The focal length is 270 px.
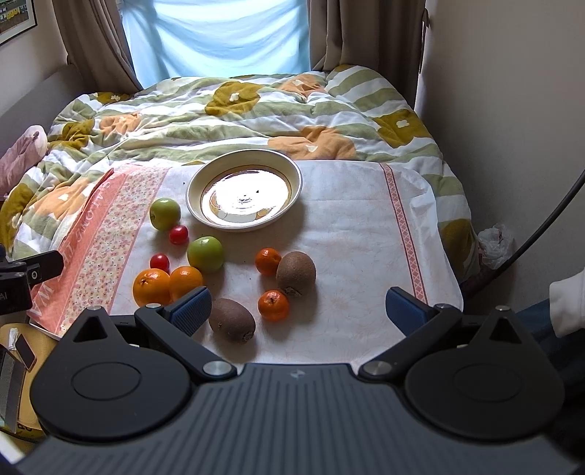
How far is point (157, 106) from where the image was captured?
1.091 m

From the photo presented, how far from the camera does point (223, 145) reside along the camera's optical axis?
2.845 ft

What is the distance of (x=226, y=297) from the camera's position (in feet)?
1.153

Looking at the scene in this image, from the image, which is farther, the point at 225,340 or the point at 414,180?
the point at 414,180

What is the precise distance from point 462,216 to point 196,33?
165.5 centimetres

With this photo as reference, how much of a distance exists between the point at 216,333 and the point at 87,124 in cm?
128.5

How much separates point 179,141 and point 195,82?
459 mm

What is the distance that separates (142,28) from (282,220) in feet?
5.592

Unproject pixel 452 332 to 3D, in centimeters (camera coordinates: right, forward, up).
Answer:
(5.1, 7.3, -3.4)

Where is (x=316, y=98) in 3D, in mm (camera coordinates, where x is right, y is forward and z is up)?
(86, 1071, 546)

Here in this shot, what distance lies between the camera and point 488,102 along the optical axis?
2.363 feet

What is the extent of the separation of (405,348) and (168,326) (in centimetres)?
7.1

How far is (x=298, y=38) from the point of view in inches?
51.51

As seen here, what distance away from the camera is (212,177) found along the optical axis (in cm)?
49.3

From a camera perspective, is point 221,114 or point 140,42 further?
point 140,42

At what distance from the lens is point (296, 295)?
0.335 meters

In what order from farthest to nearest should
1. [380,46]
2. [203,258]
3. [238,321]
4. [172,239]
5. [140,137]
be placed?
[380,46] → [140,137] → [172,239] → [203,258] → [238,321]

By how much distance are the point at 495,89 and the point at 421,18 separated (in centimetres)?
65.4

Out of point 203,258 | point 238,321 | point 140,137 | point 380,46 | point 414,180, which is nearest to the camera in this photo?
point 238,321

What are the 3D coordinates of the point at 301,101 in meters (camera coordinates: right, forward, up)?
(0.023, 1.034, 0.510)

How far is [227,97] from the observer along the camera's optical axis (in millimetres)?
1050

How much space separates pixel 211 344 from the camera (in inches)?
12.11

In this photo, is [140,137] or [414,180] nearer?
[414,180]
